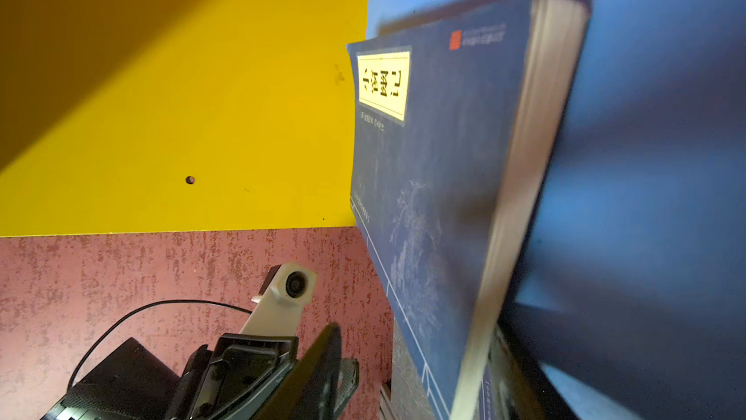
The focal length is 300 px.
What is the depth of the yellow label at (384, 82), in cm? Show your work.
True size ≈ 3.2 cm
Endpoints: (383, 53), (386, 113)
Size in the image = √((386 − 383)² + (113 − 53)²) = 60 px
Depth = focal length × true size / size in the image = 300 × 3.2 / 60 = 16.0 cm
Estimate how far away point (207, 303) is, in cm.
48.7
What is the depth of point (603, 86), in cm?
6.7
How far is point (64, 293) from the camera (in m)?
0.42
